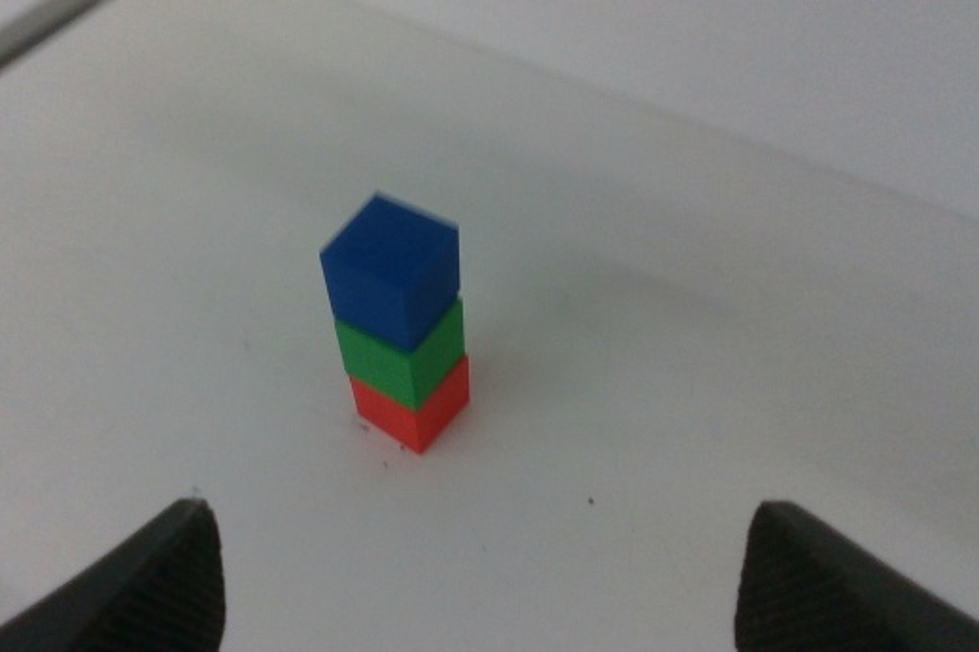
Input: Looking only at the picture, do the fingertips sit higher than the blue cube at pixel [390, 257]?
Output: No.
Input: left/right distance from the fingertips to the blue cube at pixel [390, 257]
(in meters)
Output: Left: 0.028 m.
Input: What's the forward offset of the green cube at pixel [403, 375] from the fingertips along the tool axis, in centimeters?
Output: Approximately 32.2 cm.
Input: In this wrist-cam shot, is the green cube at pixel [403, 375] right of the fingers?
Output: No.
